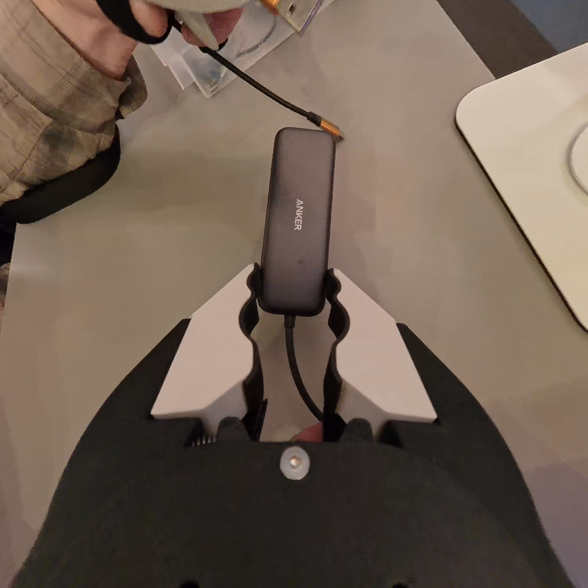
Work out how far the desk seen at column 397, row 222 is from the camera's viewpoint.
0.203 m
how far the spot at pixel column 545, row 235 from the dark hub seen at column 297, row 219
0.172 m
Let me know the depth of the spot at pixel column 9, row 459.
0.242 m
